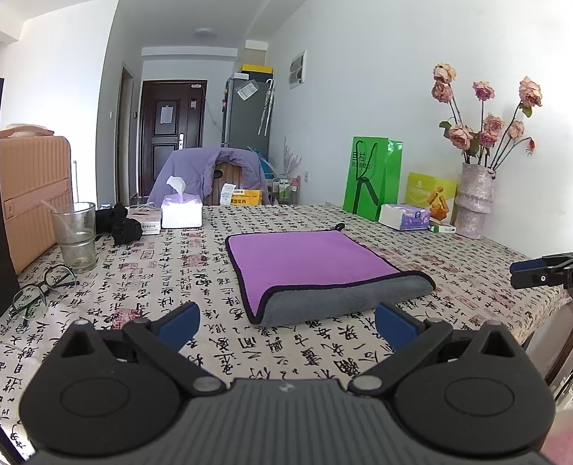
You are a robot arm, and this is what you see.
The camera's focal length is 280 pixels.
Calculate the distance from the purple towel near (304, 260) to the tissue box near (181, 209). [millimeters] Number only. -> 318
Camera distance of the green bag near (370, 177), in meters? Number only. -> 0.840
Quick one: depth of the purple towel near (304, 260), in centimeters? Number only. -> 49.4
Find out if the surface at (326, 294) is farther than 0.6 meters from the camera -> No
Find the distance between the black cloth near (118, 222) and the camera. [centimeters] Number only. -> 50.1
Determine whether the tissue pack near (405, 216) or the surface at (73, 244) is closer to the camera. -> surface at (73, 244)
